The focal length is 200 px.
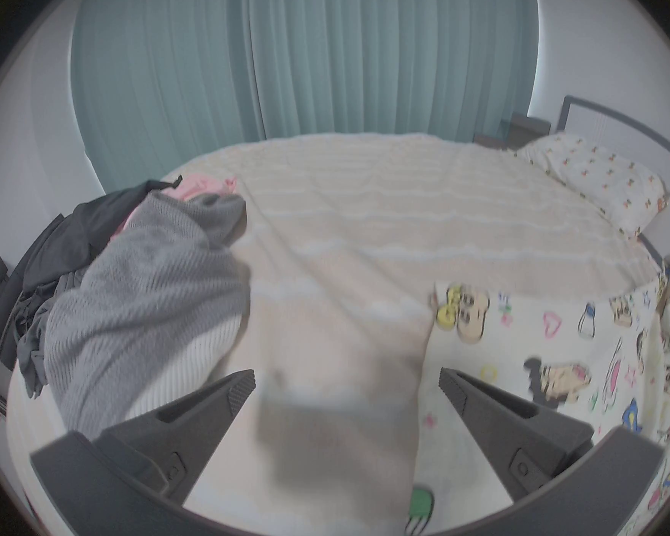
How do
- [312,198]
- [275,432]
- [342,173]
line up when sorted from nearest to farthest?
1. [275,432]
2. [312,198]
3. [342,173]

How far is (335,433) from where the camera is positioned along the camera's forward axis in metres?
0.09

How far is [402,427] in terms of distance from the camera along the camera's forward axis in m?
0.08

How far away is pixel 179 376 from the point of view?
85 millimetres

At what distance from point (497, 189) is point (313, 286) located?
421 mm

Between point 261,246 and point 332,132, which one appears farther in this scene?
point 332,132

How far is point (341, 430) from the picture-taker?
0.09 metres

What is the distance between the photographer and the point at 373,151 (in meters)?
0.50

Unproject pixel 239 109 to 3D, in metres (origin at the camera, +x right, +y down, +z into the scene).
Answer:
(-0.555, -0.908, 0.883)

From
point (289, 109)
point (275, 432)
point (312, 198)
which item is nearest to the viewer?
point (275, 432)

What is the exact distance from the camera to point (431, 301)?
14.5 cm

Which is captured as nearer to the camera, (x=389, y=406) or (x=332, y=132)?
(x=389, y=406)

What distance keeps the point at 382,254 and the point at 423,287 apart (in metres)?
0.05

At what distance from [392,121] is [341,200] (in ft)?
3.48

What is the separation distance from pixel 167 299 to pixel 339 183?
12.12 inches

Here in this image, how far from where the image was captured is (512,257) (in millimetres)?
170

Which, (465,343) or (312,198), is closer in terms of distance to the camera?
(465,343)

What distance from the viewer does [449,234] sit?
0.21 m

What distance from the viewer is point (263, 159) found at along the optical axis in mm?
538

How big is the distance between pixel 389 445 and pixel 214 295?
144 millimetres

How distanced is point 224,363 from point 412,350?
0.429 ft

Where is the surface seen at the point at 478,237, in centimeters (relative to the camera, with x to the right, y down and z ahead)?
(17.1, -3.9, 20.0)

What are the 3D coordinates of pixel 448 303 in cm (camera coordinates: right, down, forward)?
(8.5, 2.6, 13.3)
